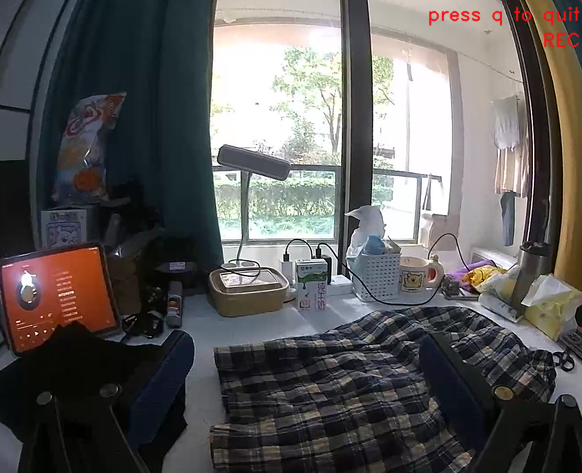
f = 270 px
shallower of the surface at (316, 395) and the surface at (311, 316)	The surface at (316, 395).
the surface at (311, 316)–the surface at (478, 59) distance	266.0 centimetres.
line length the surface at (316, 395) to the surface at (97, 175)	64.7 centimetres.
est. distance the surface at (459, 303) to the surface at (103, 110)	102.6 centimetres.
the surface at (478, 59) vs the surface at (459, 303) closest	The surface at (459, 303).
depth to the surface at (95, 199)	50.3 centimetres.
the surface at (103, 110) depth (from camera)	51.3 centimetres.
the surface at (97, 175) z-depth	50.9 centimetres.
